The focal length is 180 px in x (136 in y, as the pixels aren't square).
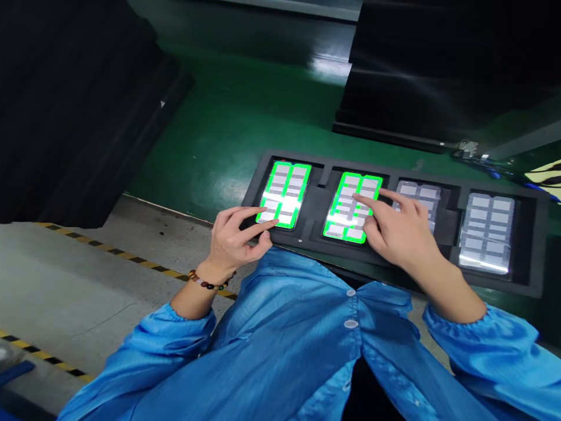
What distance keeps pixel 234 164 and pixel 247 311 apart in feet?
1.362

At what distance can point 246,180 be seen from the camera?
1.244 feet

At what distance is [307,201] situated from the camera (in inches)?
13.20

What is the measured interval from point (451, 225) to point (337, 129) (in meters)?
0.311

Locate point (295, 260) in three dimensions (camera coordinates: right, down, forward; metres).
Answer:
(0.039, 0.175, 0.479)

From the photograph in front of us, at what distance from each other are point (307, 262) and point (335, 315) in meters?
0.188

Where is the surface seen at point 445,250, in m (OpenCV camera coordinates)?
(0.269, 0.087, 0.285)

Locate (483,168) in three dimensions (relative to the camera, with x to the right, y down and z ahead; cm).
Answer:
(37.4, -10.3, 31.8)

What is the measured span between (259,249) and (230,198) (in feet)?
0.519

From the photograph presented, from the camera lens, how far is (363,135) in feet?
1.104

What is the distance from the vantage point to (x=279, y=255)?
508 mm

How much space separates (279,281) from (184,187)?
35.6cm

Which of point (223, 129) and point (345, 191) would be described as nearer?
point (345, 191)

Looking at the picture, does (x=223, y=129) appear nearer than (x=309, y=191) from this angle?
No

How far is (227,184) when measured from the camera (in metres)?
0.382

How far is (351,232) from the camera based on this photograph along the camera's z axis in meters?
0.308

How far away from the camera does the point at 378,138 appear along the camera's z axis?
0.334m

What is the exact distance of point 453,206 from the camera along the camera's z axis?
0.309m

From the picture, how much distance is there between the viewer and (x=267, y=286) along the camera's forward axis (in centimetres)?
43.8

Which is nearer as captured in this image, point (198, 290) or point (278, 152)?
point (198, 290)

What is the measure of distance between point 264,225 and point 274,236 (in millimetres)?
31
